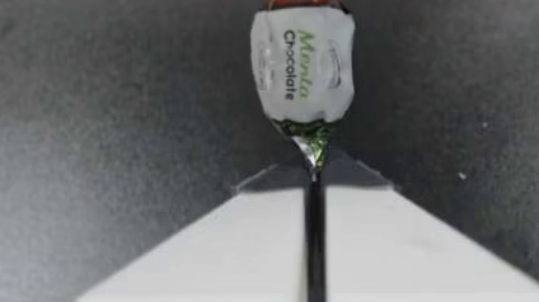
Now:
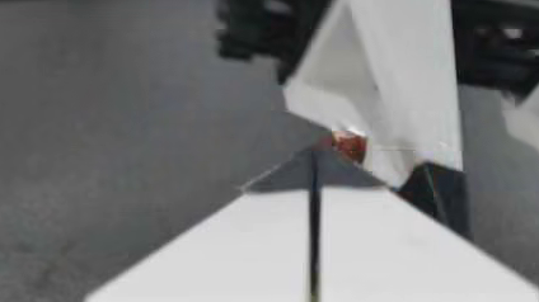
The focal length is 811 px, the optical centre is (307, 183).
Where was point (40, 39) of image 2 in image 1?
out of view
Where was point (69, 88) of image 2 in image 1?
out of view
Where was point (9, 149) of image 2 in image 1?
out of view
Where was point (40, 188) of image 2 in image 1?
out of view
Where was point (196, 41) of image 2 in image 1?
out of view
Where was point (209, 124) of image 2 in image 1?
out of view
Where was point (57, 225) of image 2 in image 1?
out of view
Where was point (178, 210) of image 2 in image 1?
out of view
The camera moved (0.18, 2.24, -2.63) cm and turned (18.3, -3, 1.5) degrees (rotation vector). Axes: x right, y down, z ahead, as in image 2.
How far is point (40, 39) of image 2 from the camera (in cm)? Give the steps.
In image 1: out of view, so can't triangulate
Depth by eye ≈ 56.4 cm
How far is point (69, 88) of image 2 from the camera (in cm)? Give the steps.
In image 1: out of view, so can't triangulate
Depth by eye ≈ 52.6 cm
